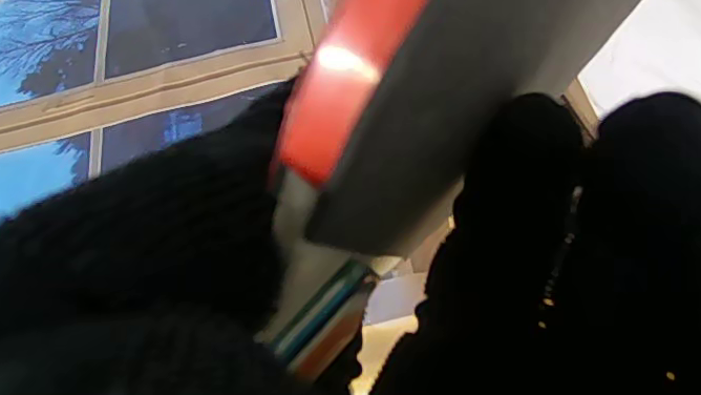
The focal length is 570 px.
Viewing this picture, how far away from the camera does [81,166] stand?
0.625 m

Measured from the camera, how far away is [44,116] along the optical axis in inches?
26.68

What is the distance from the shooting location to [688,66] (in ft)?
0.990

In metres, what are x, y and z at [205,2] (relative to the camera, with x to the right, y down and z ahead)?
(-0.185, -0.250, 0.730)

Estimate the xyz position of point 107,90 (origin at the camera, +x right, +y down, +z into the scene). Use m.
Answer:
(-0.284, -0.126, 0.679)

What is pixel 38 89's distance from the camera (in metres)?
0.701

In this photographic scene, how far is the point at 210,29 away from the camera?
2.301ft

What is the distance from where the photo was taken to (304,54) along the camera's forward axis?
2.139ft

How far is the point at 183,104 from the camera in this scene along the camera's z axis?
0.643 meters

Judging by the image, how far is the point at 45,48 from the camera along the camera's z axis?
0.740 metres

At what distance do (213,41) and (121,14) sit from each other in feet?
0.508

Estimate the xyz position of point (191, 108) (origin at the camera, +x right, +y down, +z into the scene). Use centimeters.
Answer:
(-17.5, -9.9, 63.9)

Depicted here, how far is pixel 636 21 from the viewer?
1.115 ft
